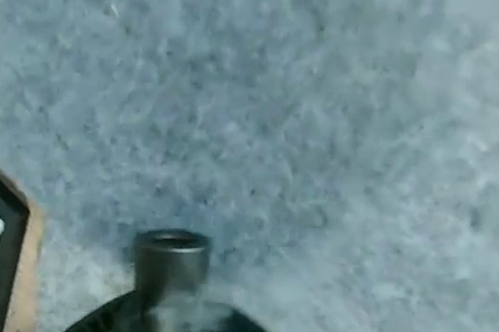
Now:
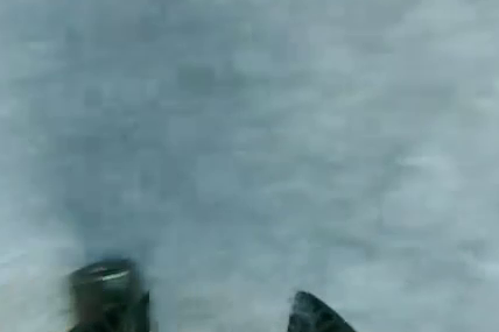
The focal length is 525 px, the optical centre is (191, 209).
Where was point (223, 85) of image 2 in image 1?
[362, 19]
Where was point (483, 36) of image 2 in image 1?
out of view
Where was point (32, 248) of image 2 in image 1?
[122, 170]
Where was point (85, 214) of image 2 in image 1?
[187, 141]
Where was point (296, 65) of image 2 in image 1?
[446, 7]
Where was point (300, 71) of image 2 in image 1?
[448, 14]
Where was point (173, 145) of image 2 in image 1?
[295, 77]
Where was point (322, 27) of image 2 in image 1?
out of view
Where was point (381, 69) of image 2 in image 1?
out of view
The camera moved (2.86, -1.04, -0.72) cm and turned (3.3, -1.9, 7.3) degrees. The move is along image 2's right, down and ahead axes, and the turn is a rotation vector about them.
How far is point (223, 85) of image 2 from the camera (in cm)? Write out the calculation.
Same point in image 1: (362, 19)
Lens distortion: small
Corrected for the turn = (362, 19) rotated by (-3.3, 1.9, -7.3) degrees = (354, 30)
Shift in x = 354 - 223 = 131 px
Pixels from centre = 354 - 191 = 163 px
Depth = (focal length × move right - pixels from centre × move ahead) / shift = (525 × 2.86 - 163 × (-0.72)) / 131 = (1501.5 - (-117.36)) / 131 = 1618.86 / 131 = 12.4 cm
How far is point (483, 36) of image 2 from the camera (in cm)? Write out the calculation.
Same point in image 1: out of view, so can't triangulate
Estimated depth ≈ 11.4 cm
